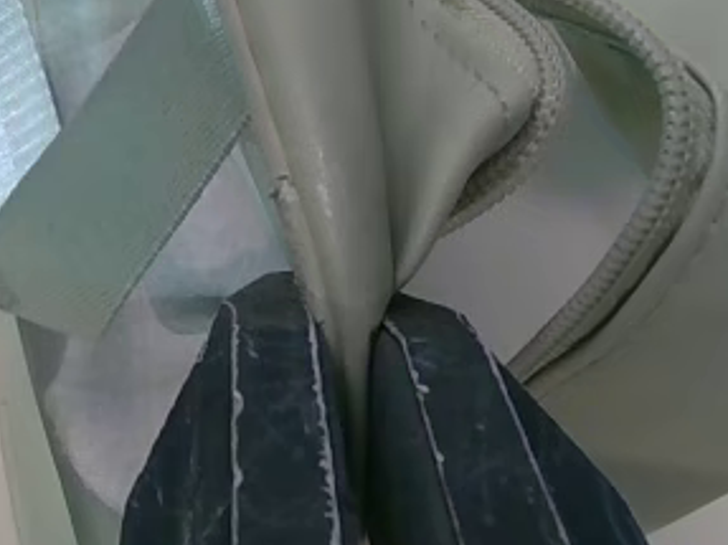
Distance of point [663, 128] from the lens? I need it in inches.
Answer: Approx. 3.9 in
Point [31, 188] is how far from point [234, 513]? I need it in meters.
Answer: Approx. 0.088 m
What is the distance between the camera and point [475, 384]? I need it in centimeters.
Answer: Approx. 7.7 cm
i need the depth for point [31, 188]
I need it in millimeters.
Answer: Approx. 138 mm
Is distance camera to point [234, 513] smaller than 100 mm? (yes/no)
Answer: Yes
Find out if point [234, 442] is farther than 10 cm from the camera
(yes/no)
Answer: No
